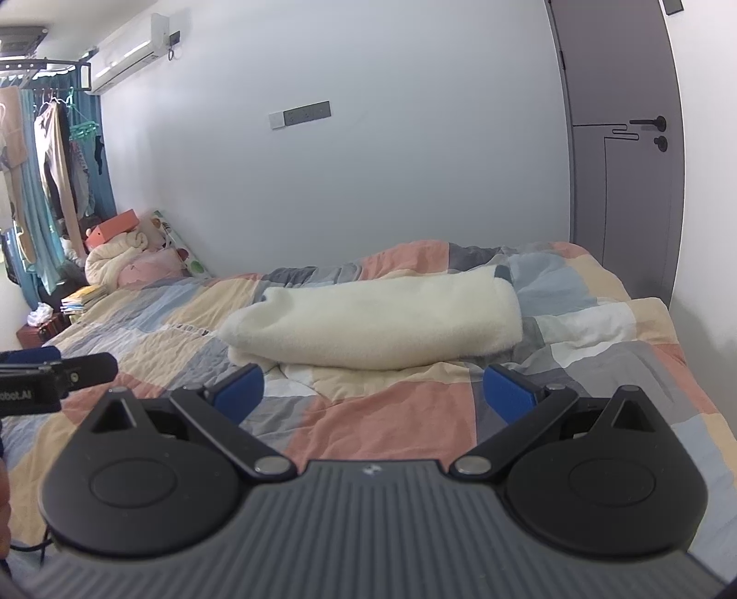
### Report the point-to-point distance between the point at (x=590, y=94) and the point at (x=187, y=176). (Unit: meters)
2.34

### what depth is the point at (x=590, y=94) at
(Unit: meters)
1.16

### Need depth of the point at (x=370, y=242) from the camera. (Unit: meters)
1.93

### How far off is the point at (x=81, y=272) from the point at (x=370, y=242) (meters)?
1.93

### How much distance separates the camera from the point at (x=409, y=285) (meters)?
0.58

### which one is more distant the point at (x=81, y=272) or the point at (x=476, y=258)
point at (x=81, y=272)

